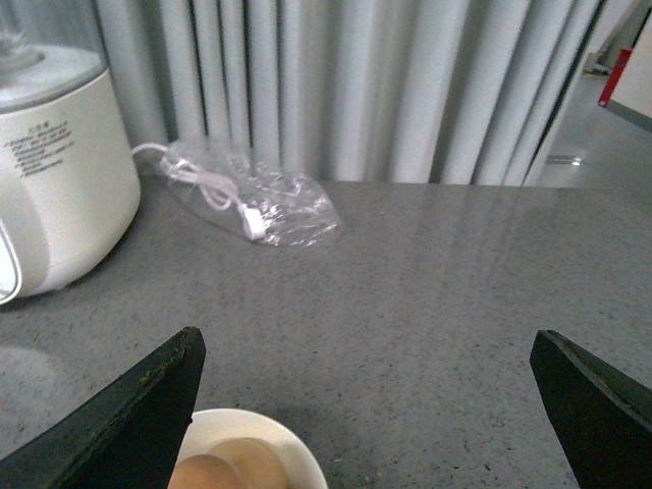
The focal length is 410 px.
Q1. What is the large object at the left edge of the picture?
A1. A white, rounded appliance

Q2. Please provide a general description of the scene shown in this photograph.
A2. The photograph shows a dark, speckled countertop in front of a pale panel with vertical ridges. A white appliance stands on the left, with a bagged cable lying near it, and a white dish holding rounded brownish objects is at the bottom. Two dark gripper fingers extend into view from the lower left and lower right.

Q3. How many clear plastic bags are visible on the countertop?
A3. There is one clear plastic bag on the countertop.

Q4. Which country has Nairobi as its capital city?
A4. Nairobi is the capital city of Kenya.

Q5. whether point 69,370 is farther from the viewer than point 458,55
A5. nope

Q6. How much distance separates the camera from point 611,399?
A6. ~7.4 centimetres

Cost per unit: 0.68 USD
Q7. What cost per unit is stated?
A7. 0.68 USD

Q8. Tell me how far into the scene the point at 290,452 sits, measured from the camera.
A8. ~22.1 centimetres

